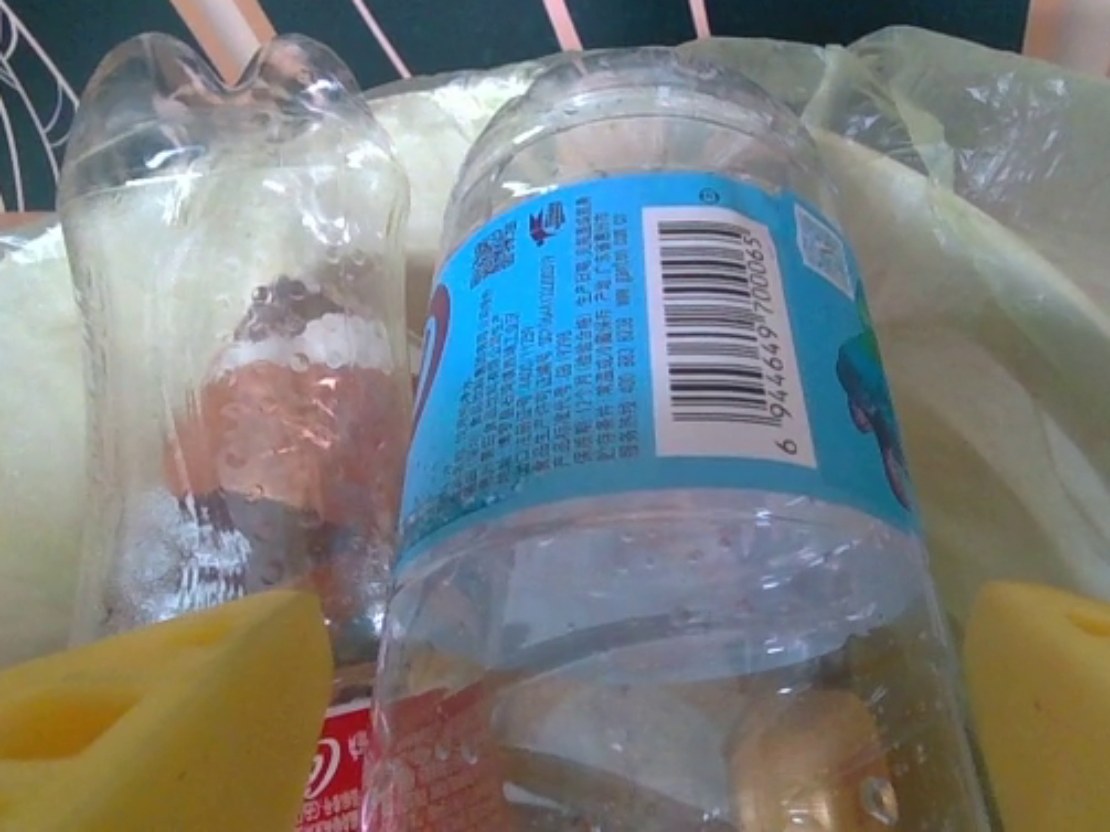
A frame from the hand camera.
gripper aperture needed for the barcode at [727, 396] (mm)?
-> 17mm
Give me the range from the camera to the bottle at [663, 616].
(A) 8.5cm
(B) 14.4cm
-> A
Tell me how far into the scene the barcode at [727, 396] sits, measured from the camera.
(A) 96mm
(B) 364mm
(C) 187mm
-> A
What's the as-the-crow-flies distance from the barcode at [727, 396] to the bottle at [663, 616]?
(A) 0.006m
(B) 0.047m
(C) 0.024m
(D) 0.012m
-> C
